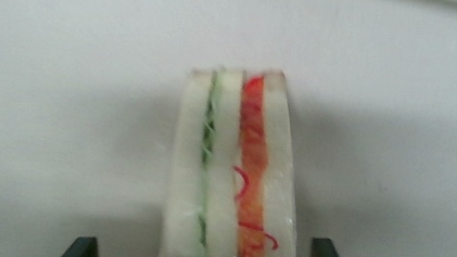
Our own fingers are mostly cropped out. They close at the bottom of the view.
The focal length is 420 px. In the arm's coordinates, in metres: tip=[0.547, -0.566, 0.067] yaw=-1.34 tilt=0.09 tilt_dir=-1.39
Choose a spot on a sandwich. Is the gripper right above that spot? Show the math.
Sandwich: pixel (227, 218)
Going straight down, the gripper lands at: (207, 248)
Offset right in the image ≈ 0.007 m
Offset up in the image ≈ 0.018 m
Image right, in the arm's axes = (cos(yaw), sin(yaw)) = (cos(-1.34), sin(-1.34)) = (0.229, -0.973)
Image up, in the arm's axes = (-sin(yaw), cos(yaw)) = (0.973, 0.229)
Move = offset right × image right + offset up × image up = 0.007 × (0.229, -0.973) + 0.018 × (0.973, 0.229) = (0.019, -0.003) m
Target = tip + move = (0.547, -0.566) + (0.019, -0.003) = (0.566, -0.569) m
Length of the move = √(0.019² + (-0.003)²) = 0.019 m
Lined up (within 0.02 m)? 0.019 < 0.02, so yes
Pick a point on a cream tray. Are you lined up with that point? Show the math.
Cream tray: pixel (30, 65)
Going straight down, the gripper lands at: (207, 248)
Offset right in the image ≈ -0.082 m
Offset up in the image ≈ 0.068 m
Image right, in the arm's axes = (cos(yaw), sin(yaw)) = (cos(-1.34), sin(-1.34)) = (0.229, -0.973)
Image up, in the arm's axes = (-sin(yaw), cos(yaw)) = (0.973, 0.229)
Move = offset right × image right + offset up × image up = -0.082 × (0.229, -0.973) + 0.068 × (0.973, 0.229) = (0.047, 0.095) m
Target = tip + move = (0.547, -0.566) + (0.047, 0.095) = (0.594, -0.471) m
Length of the move = √(0.047² + 0.095²) = 0.106 m
Lined up (within 0.02 m)? 0.106 ≥ 0.02, so no
